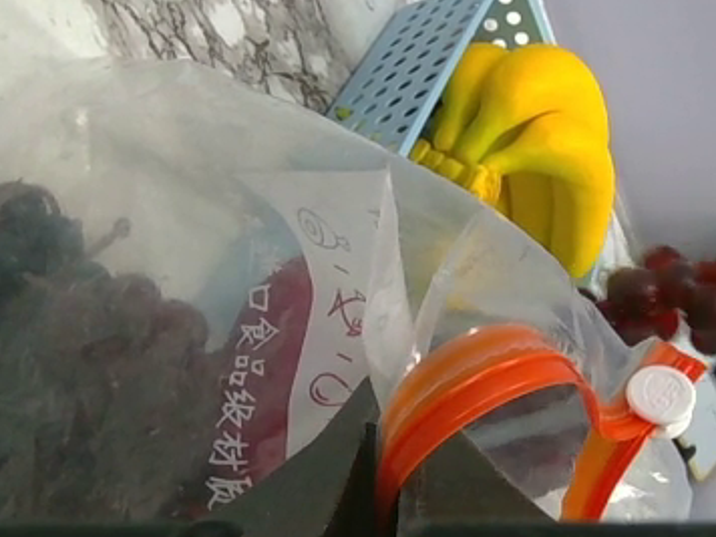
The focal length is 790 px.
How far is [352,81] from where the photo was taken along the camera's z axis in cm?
45.5

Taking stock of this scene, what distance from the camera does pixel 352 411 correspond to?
11.8 cm

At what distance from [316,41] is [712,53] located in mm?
458

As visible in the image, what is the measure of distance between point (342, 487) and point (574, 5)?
732 mm

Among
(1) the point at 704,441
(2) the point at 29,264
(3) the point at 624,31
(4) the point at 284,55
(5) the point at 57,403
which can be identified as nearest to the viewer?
(5) the point at 57,403

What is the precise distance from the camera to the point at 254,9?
39.9 centimetres

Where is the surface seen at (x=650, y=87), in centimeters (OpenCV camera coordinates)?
(29.3, -18.2, 76.9)

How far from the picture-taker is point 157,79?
32.7 centimetres

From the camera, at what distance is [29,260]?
0.938 feet

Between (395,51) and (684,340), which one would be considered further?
(395,51)

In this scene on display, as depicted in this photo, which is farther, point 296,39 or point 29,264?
point 296,39

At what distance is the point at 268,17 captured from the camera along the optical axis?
1.337 feet

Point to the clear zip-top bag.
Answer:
[89,278]

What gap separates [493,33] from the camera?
1.625 ft

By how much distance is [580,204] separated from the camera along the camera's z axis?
1.502ft

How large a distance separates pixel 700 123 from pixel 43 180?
67.6 cm

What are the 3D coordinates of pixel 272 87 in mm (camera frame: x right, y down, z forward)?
(-42, -91, 405)

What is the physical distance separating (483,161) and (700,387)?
0.620 meters
